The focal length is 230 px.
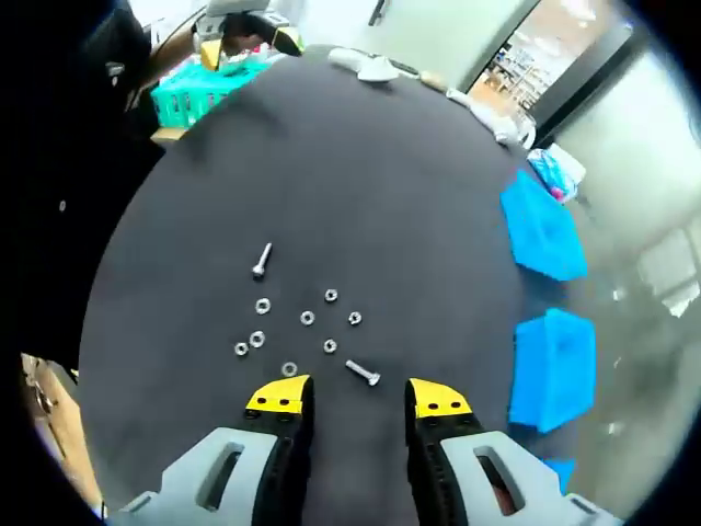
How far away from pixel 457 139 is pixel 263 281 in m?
0.345

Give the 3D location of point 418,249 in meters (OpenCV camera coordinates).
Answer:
(0.051, -0.020, 0.202)

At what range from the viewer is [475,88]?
1.062m

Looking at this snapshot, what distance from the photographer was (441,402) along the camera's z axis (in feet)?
0.266

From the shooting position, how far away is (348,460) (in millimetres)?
125

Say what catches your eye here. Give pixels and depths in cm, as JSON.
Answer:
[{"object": "dark table", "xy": [362, 164], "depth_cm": 21.8}]

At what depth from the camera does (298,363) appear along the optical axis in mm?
142

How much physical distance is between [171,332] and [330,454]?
140mm

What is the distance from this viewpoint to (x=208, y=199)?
0.158m

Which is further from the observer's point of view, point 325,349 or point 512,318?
point 512,318

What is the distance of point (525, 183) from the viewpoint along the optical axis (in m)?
0.237

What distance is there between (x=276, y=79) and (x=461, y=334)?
40.9 cm

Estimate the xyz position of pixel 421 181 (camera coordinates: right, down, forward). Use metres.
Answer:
(0.065, -0.099, 0.236)

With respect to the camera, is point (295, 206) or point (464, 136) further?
point (464, 136)

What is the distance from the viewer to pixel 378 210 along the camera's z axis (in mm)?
203

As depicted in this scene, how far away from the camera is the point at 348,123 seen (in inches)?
9.39

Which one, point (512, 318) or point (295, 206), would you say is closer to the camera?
point (295, 206)

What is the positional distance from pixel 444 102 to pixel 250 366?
0.523m
